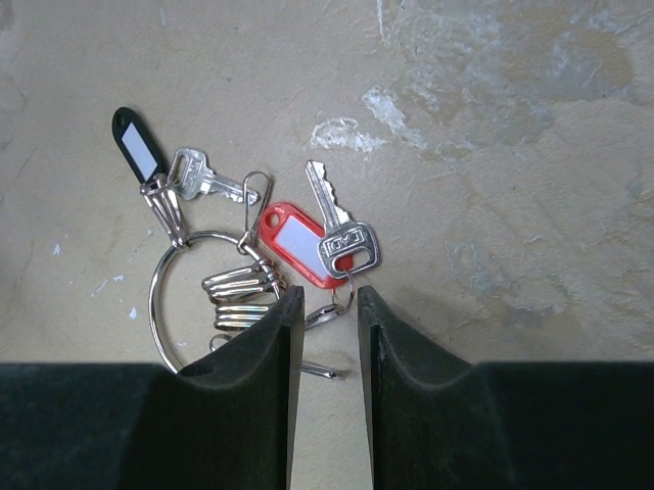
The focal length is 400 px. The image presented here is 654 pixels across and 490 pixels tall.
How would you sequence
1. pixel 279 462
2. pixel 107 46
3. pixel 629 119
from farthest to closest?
pixel 107 46, pixel 629 119, pixel 279 462

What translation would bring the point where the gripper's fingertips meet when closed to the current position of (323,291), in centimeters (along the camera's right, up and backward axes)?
(-0.3, -0.2, -2.9)

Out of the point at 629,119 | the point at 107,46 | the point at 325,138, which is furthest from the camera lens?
the point at 107,46

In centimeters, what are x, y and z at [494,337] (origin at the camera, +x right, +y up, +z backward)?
(6.1, -3.3, -15.2)

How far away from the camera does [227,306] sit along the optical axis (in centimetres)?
19.2

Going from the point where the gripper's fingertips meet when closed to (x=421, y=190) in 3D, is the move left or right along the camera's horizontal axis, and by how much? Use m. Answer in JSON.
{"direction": "right", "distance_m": 0.036}

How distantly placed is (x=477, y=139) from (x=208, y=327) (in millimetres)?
153

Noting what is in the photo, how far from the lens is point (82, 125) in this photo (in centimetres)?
22.9

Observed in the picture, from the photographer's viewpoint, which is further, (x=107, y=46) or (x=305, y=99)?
(x=107, y=46)

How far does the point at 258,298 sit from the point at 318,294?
0.103ft

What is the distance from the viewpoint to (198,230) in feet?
0.67

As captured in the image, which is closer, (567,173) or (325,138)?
(567,173)

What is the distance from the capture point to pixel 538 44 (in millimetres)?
139

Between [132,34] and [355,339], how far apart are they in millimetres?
195

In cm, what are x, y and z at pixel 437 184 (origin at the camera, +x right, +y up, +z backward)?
(4.0, 2.6, -15.6)

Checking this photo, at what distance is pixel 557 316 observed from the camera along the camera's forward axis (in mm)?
143

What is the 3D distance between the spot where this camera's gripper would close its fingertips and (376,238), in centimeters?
3.3

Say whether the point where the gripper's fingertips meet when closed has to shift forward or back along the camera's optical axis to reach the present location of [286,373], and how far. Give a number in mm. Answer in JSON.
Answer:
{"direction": "back", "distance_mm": 59}

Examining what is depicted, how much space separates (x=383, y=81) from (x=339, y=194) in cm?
4.9

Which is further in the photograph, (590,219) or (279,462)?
(590,219)

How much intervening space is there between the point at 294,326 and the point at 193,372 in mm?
38

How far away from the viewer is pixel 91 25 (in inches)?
8.68

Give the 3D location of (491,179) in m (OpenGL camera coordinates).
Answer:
(0.058, 0.026, -0.148)

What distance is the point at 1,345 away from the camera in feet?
0.91

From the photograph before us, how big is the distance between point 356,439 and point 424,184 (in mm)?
115

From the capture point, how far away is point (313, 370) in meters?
0.18

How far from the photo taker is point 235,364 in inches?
3.01
